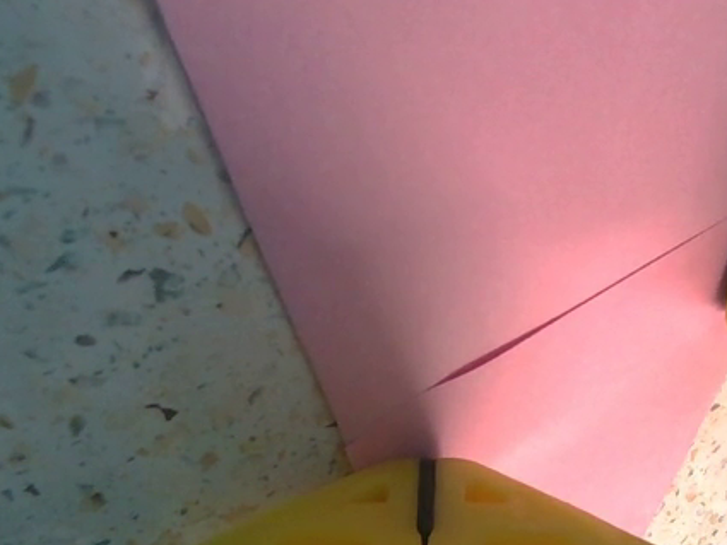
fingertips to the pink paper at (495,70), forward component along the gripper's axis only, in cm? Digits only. 0.7
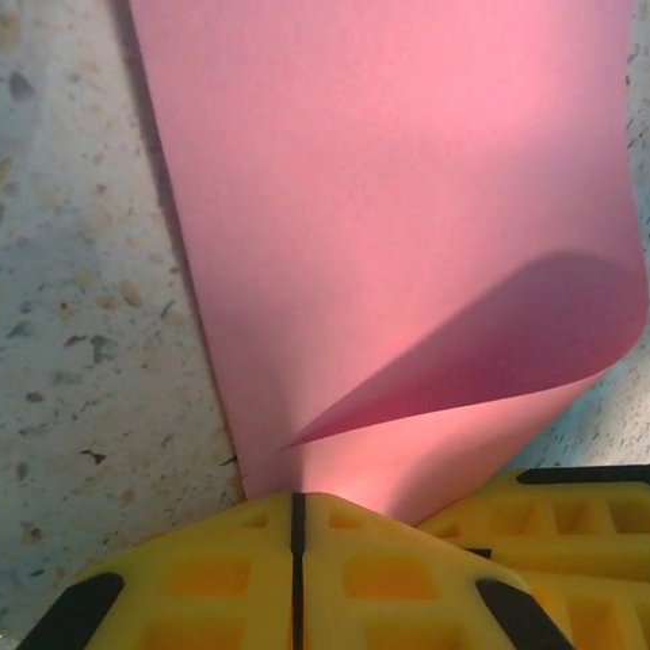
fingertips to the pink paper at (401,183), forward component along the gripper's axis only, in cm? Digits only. 1.4
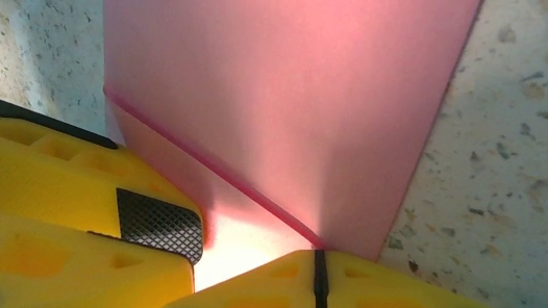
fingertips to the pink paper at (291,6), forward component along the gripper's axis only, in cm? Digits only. 1.2
